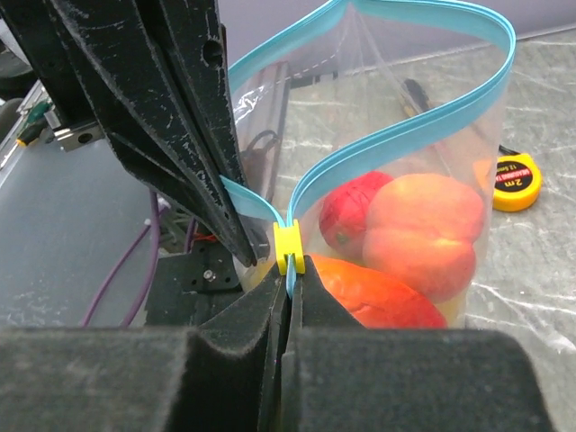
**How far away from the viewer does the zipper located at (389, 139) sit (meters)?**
It's 0.145 meters away.

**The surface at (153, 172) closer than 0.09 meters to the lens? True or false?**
False

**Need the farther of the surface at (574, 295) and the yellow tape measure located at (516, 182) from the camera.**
I'd go with the yellow tape measure located at (516, 182).

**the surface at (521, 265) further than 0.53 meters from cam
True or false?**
False

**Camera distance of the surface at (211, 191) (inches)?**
Roughly 5.7 inches from the viewpoint.

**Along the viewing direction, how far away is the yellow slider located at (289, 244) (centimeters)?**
Looks like 12.1 centimeters.

